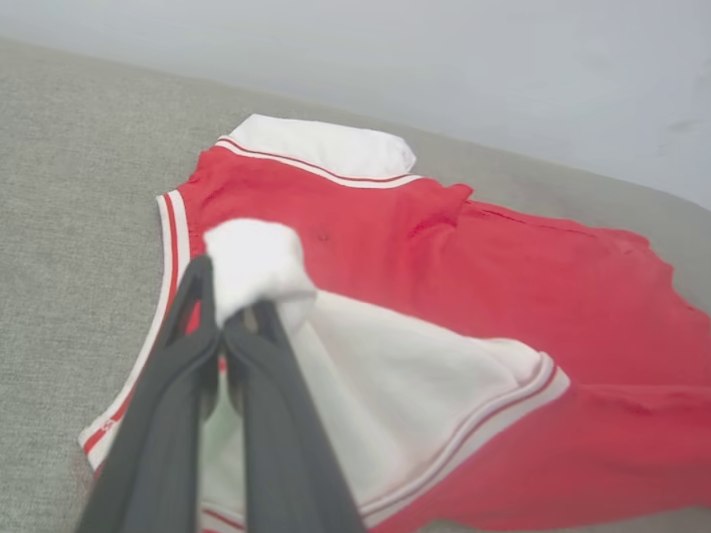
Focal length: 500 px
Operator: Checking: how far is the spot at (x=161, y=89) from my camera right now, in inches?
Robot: Maybe 14.9 inches.
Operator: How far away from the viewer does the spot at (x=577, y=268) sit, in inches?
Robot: I'd estimate 16.7 inches.
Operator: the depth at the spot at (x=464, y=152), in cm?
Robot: About 50.7 centimeters.
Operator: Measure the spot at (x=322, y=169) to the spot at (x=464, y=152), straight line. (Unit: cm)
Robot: Somewhere around 19.7 centimeters.
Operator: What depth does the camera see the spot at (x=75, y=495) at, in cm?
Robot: 17.8 centimeters.
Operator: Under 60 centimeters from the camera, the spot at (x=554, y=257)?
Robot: Yes
